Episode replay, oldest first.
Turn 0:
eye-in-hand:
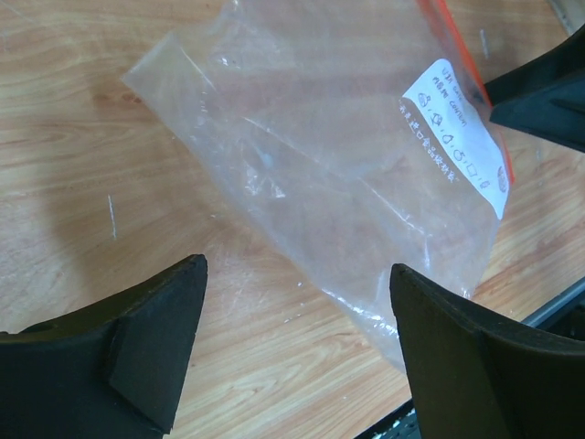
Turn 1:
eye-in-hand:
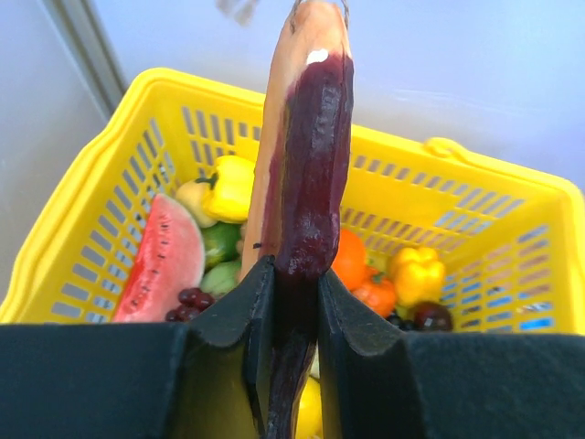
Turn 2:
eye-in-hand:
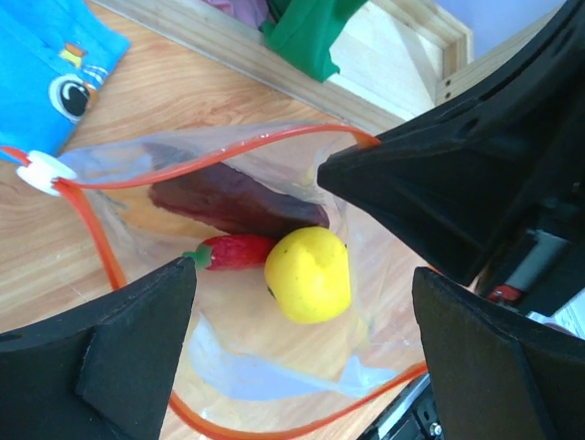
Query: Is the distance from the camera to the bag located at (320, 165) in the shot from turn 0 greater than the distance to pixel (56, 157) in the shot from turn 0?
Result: Yes.
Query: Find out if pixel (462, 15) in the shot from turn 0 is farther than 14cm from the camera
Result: Yes.
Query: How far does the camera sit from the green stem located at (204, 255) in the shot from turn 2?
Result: Maybe 34.4cm.
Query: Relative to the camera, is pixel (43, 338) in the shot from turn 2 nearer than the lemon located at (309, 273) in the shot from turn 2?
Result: Yes.
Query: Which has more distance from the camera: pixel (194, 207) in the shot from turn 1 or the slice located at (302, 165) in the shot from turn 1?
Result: I think pixel (194, 207) in the shot from turn 1.
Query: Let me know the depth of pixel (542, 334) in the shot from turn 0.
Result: The camera is 7.7cm from pixel (542, 334) in the shot from turn 0.
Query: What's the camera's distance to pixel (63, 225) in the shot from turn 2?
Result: 31.8cm or so.
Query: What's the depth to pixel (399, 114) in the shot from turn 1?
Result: 40.8cm from the camera.
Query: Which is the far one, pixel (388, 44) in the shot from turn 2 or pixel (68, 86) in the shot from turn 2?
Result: Pixel (388, 44) in the shot from turn 2 is more distant.
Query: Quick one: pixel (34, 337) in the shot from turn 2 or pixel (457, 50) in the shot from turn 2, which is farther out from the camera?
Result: The more distant is pixel (457, 50) in the shot from turn 2.
